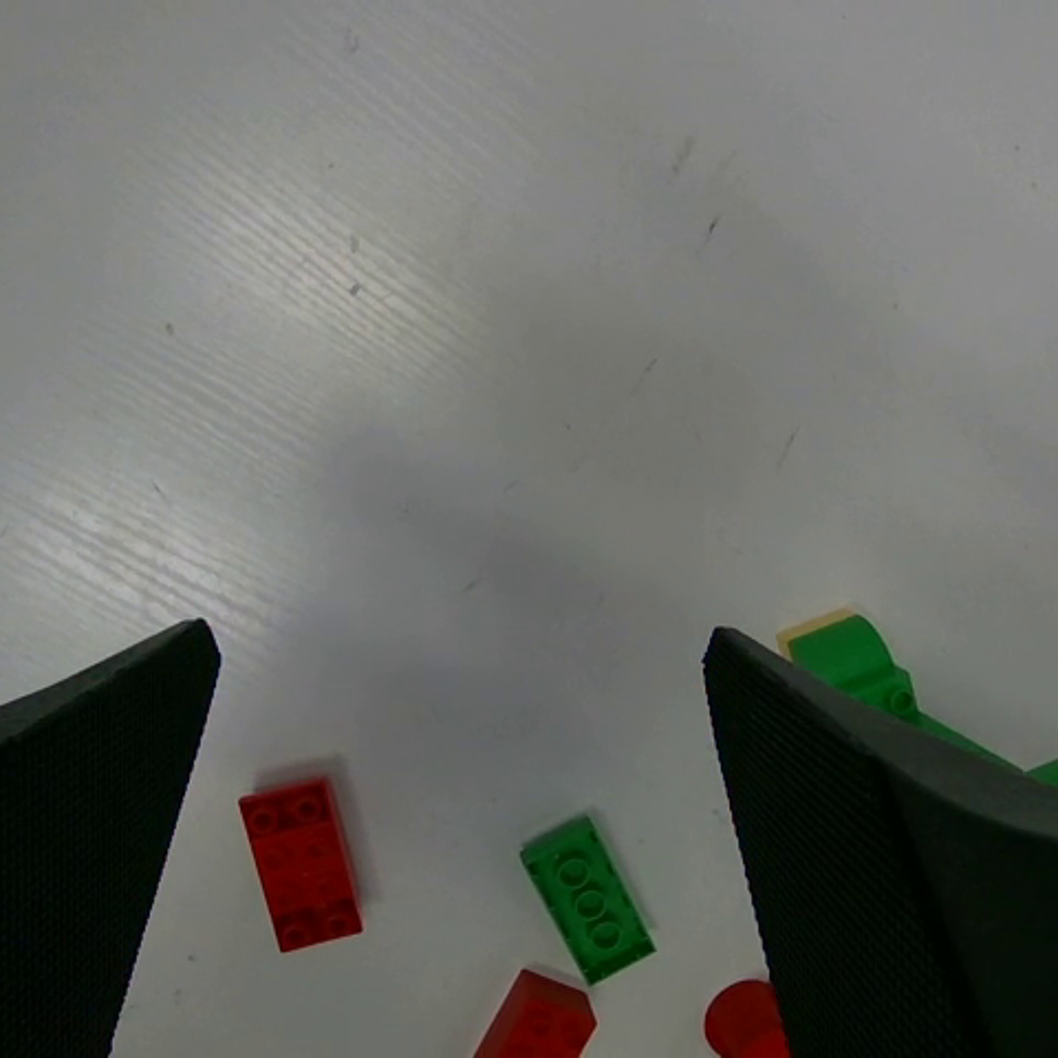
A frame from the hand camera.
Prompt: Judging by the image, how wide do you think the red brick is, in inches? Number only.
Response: 1.3

